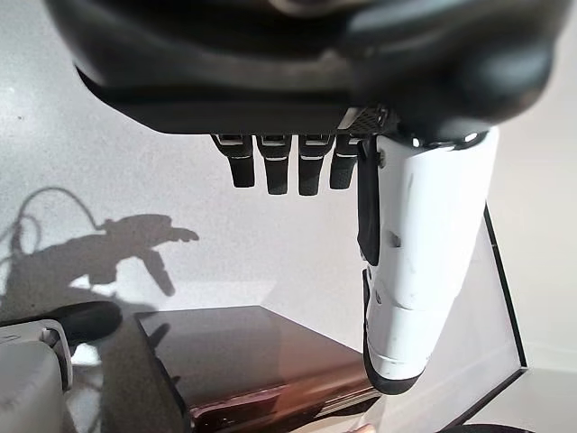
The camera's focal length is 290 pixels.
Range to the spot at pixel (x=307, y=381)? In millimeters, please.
Maybe 336 mm.
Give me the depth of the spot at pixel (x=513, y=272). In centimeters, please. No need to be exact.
Maybe 155 cm.
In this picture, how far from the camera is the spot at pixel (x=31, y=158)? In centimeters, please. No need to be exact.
The depth is 53 cm.
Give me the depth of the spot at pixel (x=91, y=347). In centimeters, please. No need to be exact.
52 cm or so.
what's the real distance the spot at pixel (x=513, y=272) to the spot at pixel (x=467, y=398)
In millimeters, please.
Approximately 733 mm.
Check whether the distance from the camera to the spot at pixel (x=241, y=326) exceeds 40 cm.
Yes.
